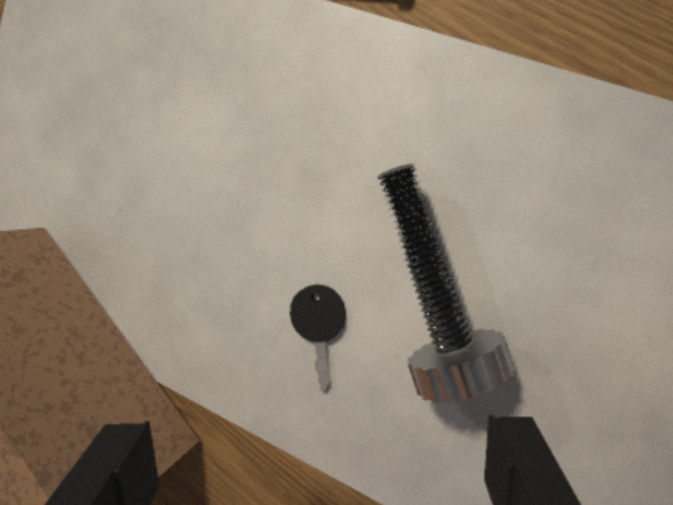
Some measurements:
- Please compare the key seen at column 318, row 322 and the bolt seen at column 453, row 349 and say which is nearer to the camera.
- The bolt.
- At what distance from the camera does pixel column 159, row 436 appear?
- 22.4 cm.
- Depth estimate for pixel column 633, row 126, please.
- 16.4 cm.
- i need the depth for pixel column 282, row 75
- 20.2 cm.
